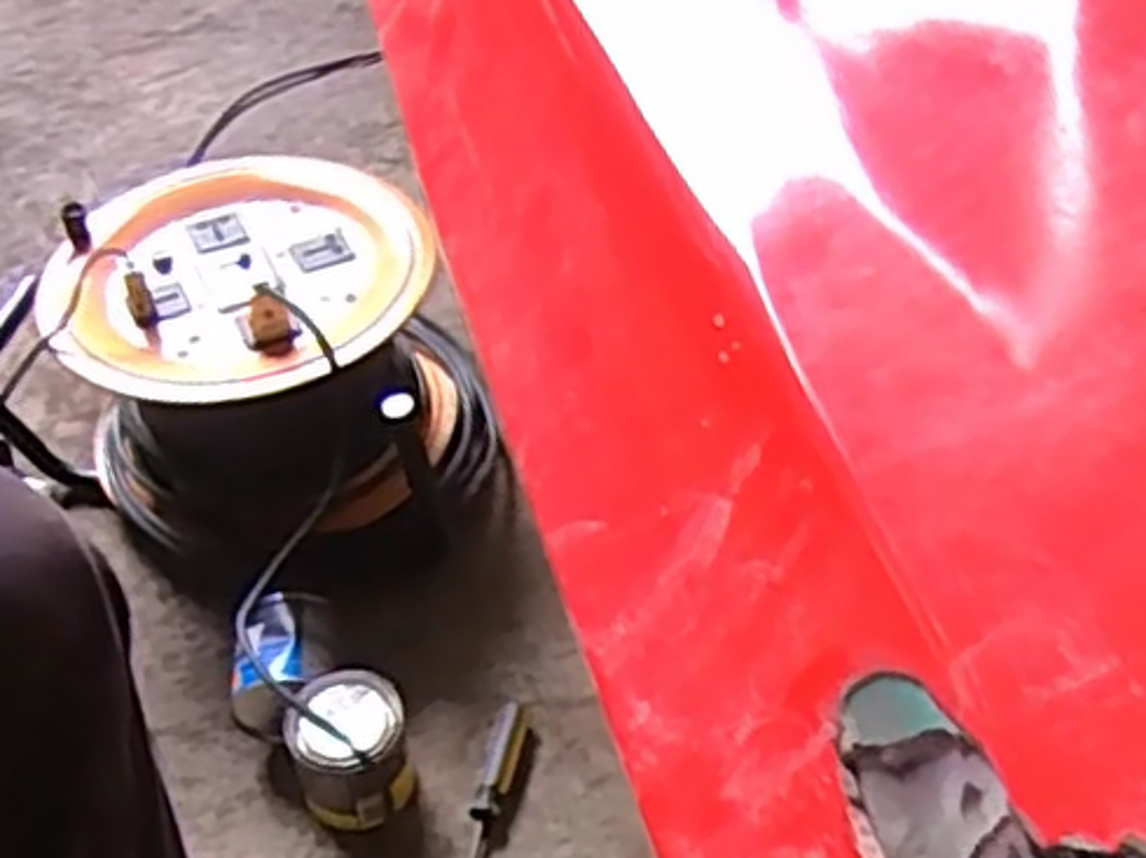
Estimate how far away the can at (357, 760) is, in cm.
89.2
